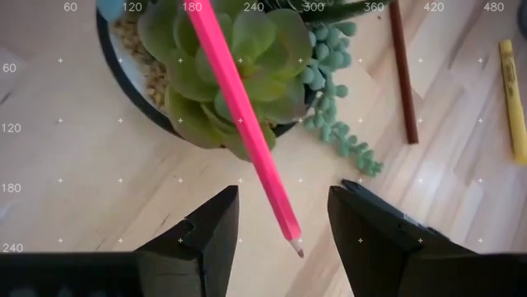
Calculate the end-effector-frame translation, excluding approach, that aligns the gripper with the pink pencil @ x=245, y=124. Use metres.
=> To point right at the pink pencil @ x=245, y=124, I need to shift 0.016 m to the left and 0.033 m up.
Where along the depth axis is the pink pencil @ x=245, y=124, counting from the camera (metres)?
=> The camera depth at the pink pencil @ x=245, y=124 is 0.087 m.
